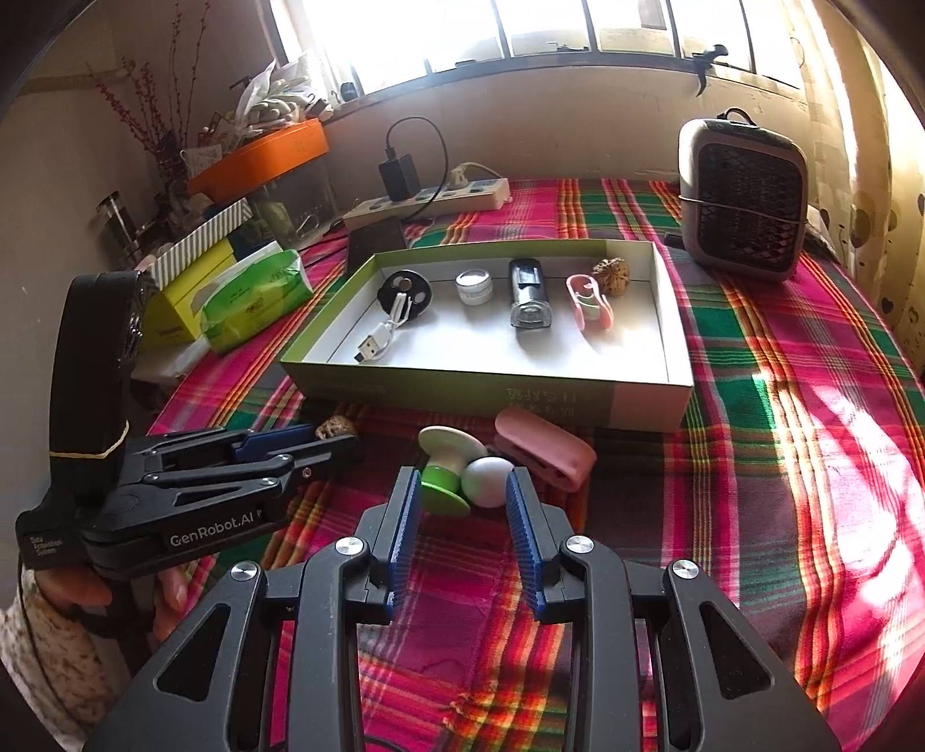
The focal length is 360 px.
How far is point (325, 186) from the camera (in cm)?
58.4
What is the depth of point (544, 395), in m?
0.164
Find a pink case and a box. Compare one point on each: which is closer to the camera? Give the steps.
Pink case: pixel (544, 448), depth: about 14.8 cm
Box: pixel (461, 358), depth: about 23.2 cm
Compare the depths: 14.8 < 23.2
Closer to the camera: pink case
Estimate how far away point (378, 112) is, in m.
0.491
